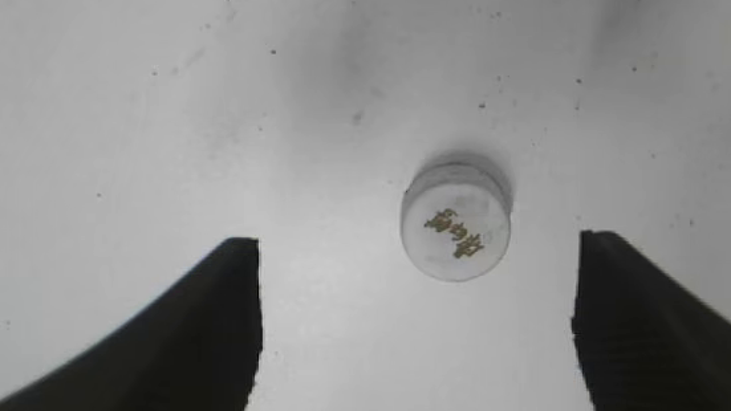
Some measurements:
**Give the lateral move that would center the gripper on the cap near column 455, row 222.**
Right: 0.9 centimetres.

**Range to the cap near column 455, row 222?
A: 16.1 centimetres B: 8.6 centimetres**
A

